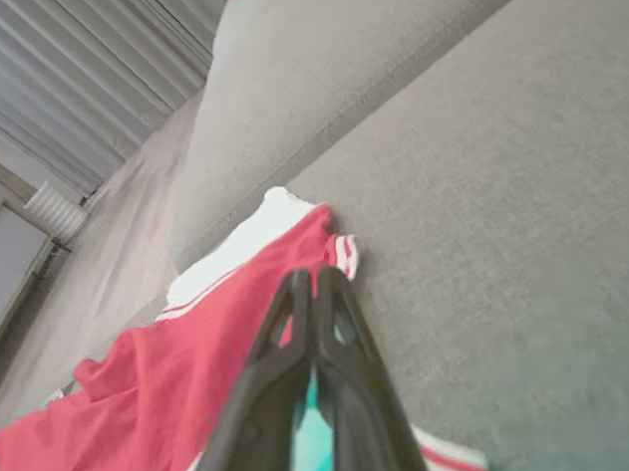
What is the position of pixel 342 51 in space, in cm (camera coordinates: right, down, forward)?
(3.3, -21.9, 58.9)

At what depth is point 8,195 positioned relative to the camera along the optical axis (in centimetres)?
314.9

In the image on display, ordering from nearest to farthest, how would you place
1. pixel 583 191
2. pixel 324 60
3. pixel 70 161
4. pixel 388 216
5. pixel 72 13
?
pixel 583 191
pixel 388 216
pixel 324 60
pixel 72 13
pixel 70 161

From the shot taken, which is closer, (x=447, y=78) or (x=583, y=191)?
(x=583, y=191)

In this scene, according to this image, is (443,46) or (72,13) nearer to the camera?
(443,46)

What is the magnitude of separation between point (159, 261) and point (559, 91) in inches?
65.07

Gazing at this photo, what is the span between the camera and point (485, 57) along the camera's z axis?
1.055 ft

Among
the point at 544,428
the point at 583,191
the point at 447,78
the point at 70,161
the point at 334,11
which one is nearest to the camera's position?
the point at 544,428

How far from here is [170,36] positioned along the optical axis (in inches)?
131.46

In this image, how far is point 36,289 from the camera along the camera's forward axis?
2981 millimetres

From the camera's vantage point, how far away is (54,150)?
371.5 centimetres

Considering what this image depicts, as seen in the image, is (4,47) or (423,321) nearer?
(423,321)

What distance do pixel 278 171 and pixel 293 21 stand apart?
395 millimetres

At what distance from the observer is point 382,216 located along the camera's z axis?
268 millimetres

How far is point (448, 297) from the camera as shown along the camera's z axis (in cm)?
20.1

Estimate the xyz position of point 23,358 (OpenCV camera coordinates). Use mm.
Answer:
(-1321, 562, 2194)

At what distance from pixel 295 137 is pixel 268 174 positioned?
0.173 feet

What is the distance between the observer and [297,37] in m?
0.743

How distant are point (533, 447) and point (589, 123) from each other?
0.461 feet

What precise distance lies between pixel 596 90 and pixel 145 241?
1980mm

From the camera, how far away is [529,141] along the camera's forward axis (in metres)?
0.230

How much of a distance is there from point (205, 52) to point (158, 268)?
2.204 m

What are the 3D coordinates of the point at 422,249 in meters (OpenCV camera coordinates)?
(0.050, 0.007, 0.230)
